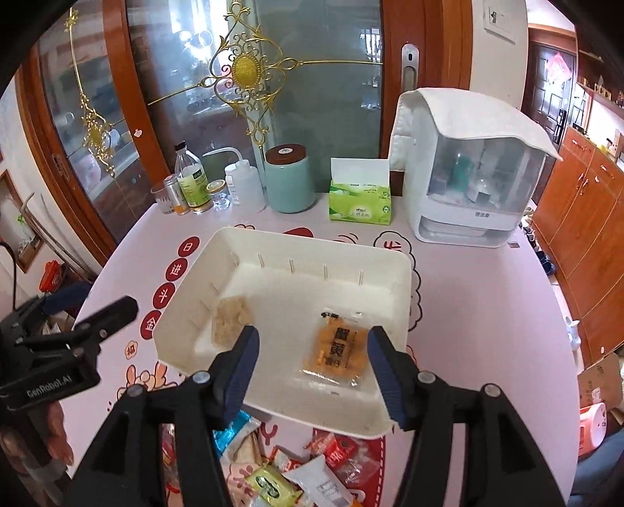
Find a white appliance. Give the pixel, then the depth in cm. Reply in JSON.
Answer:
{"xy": [467, 171], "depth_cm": 32.1}

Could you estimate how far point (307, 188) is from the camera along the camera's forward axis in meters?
0.495

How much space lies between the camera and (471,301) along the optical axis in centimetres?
35.0

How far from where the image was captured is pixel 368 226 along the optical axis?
19.01 inches

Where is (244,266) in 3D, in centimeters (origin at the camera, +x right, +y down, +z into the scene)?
(-12.7, -0.3, 43.3)

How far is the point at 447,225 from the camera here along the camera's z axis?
396 mm

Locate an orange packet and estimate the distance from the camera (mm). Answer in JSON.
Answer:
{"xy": [337, 353], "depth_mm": 278}

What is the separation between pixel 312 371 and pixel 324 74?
21.46 inches

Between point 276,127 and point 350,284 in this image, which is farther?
point 276,127

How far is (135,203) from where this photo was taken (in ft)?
4.043

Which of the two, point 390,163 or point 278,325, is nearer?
point 278,325

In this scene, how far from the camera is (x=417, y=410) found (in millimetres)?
63

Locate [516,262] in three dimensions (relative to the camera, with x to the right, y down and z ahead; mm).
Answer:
(458, -13, 389)

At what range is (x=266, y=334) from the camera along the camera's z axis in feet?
1.137

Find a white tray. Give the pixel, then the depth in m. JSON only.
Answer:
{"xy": [273, 237], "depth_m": 0.365}

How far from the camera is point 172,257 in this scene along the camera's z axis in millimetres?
471

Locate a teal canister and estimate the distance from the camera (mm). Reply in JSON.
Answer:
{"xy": [291, 179], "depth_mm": 462}

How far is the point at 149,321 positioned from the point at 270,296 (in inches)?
9.77

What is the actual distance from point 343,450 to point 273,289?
27.3 cm

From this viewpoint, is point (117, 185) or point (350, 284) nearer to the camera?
point (350, 284)

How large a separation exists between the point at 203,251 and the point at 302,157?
0.876 ft

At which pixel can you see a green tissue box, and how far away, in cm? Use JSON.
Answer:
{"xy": [360, 202], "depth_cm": 45.2}
